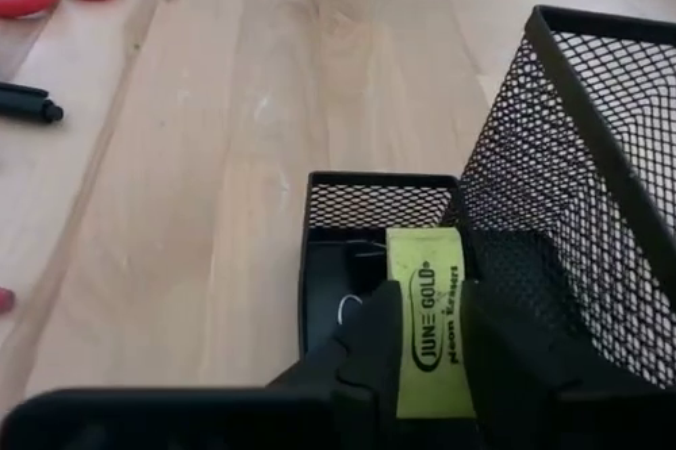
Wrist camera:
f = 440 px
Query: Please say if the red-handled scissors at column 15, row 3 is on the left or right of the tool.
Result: Left
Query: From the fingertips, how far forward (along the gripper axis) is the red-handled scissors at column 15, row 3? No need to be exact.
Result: Approx. 15 centimeters
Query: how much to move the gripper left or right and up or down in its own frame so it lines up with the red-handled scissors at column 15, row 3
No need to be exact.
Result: 20 centimeters left / 8 centimeters up
